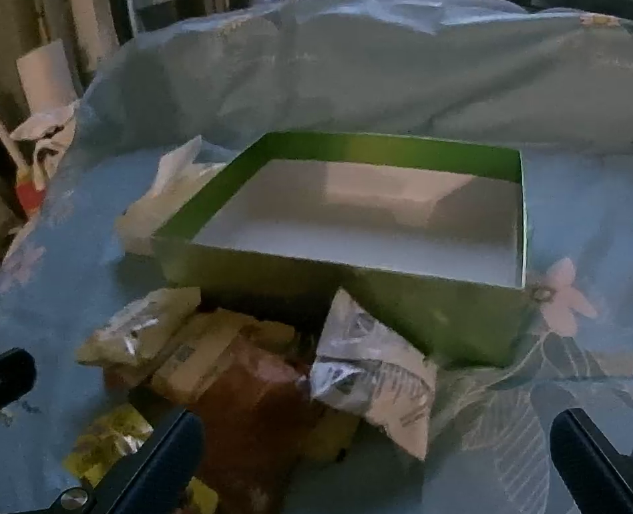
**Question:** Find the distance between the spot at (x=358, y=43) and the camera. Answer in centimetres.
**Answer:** 56.7

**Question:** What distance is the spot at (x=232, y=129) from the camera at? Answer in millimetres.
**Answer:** 629

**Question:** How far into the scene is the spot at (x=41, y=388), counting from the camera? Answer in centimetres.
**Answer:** 28.4

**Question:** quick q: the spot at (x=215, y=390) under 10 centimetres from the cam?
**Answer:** no

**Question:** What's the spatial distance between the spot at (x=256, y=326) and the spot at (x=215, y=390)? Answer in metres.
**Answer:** 0.075

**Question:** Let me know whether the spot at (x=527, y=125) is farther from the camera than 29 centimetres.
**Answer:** yes

